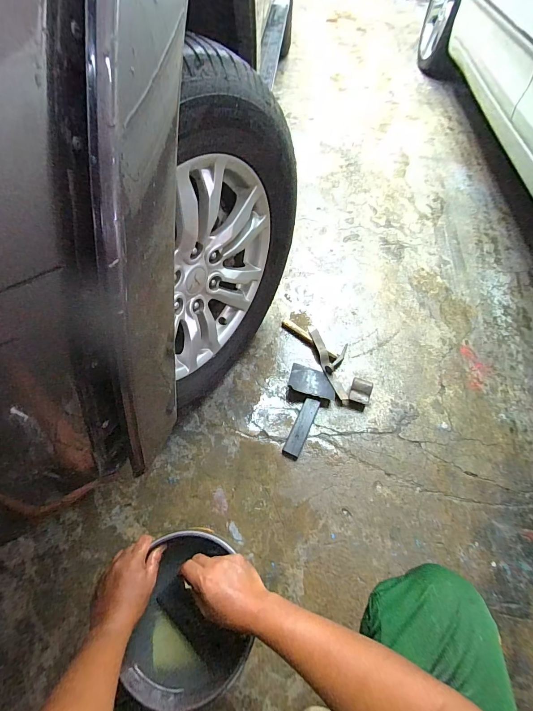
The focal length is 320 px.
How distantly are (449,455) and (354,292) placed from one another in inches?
24.29

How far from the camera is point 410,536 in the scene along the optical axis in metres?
0.780

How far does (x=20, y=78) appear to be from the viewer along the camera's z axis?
0.563 ft

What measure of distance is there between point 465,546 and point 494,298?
0.880m

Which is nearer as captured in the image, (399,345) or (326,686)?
(326,686)

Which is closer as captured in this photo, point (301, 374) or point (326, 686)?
point (326, 686)

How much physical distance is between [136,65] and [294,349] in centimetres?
87.5

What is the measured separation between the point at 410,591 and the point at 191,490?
53.2 cm

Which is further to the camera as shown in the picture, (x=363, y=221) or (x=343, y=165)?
(x=343, y=165)

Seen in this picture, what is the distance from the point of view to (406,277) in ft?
4.117

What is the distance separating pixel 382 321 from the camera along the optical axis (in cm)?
111.4

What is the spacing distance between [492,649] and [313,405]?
581 millimetres

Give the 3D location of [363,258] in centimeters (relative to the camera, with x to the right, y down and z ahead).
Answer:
(39.2, -38.8, 130.6)

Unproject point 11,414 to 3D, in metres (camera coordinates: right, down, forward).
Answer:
(-0.180, 0.042, 0.229)

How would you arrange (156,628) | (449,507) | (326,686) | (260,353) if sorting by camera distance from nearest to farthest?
(326,686), (156,628), (449,507), (260,353)

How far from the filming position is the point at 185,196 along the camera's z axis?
0.541 metres

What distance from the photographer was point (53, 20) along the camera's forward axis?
179mm

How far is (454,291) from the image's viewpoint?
1218 millimetres

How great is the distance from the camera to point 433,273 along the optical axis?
4.119ft

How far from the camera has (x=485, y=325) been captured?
1.137 meters

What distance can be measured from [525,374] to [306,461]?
2.446 ft

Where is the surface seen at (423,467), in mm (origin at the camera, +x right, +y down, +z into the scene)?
(418, 299, 867)

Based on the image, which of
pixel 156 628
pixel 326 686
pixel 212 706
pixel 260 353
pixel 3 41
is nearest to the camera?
pixel 3 41
